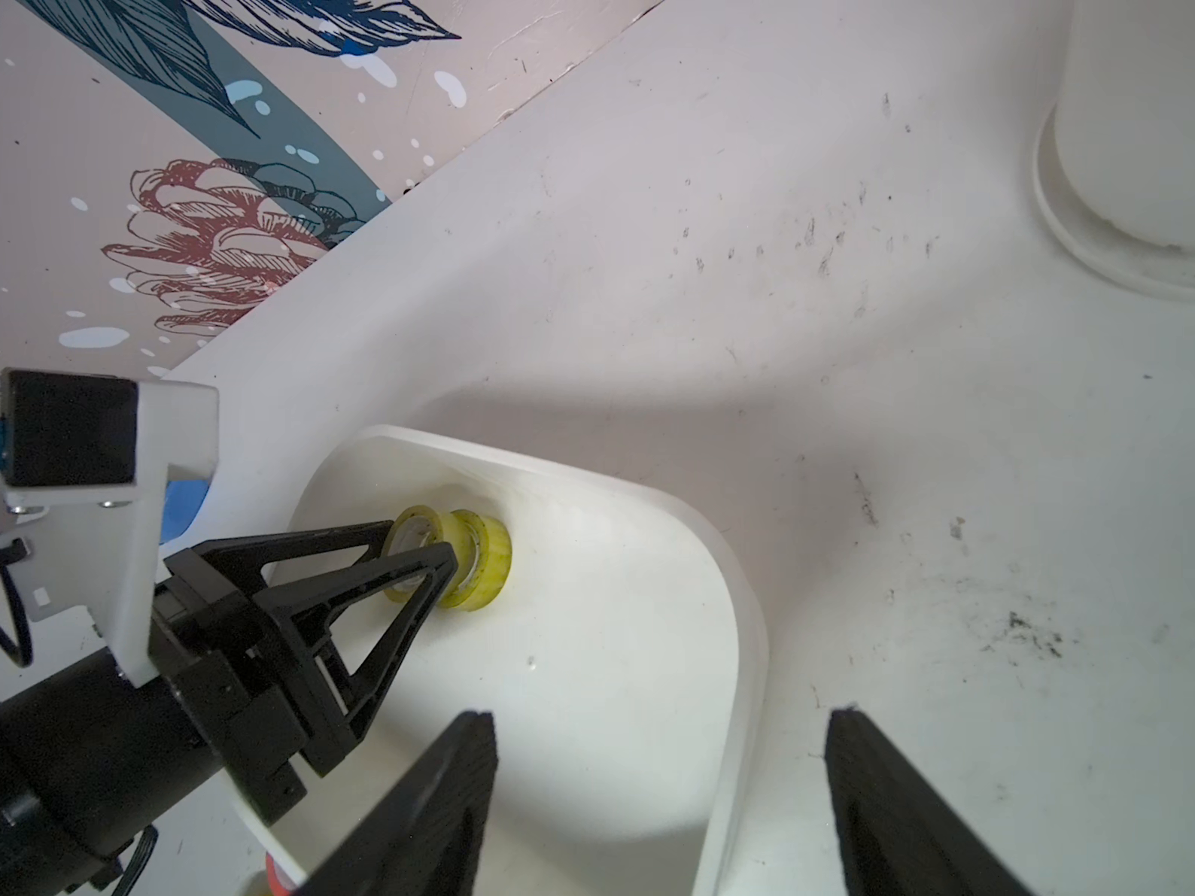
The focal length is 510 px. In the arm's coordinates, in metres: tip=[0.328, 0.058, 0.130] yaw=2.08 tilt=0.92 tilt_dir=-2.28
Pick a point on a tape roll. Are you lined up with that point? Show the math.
Tape roll: at (484, 581)
Spot straight below the gripper: (741, 712)
Error right in the image ≈ -0.144 m
Error up in the image ≈ 0.047 m
Image right, in the arm's axes = (cos(yaw), sin(yaw)) = (cos(2.08), sin(2.08)) = (-0.487, 0.873)
Image up, in the arm's axes = (-sin(yaw), cos(yaw)) = (-0.873, -0.487)
Move = error right × image right + error up × image up = -0.144 × (-0.487, 0.873) + 0.047 × (-0.873, -0.487) = (0.029, -0.149) m
Goal = tip + move = (0.328, 0.058) + (0.029, -0.149) = (0.357, -0.091) m
Length of the move = √(0.029² + (-0.149)²) = 0.152 m
Lined up (within 0.02 m)? 0.152 ≥ 0.02, so no
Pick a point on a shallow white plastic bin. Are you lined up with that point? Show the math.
Shallow white plastic bin: at (610, 660)
Spot straight below the gripper: (741, 712)
Error right in the image ≈ -0.077 m
Error up in the image ≈ 0.013 m
Image right, in the arm's axes = (cos(yaw), sin(yaw)) = (cos(2.08), sin(2.08)) = (-0.487, 0.873)
Image up, in the arm's axes = (-sin(yaw), cos(yaw)) = (-0.873, -0.487)
Move = error right × image right + error up × image up = -0.077 × (-0.487, 0.873) + 0.013 × (-0.873, -0.487) = (0.026, -0.074) m
Goal = tip + move = (0.328, 0.058) + (0.026, -0.074) = (0.354, -0.016) m
Length of the move = √(0.026² + (-0.074)²) = 0.078 m
Lined up (within 0.02 m)? 0.078 ≥ 0.02, so no
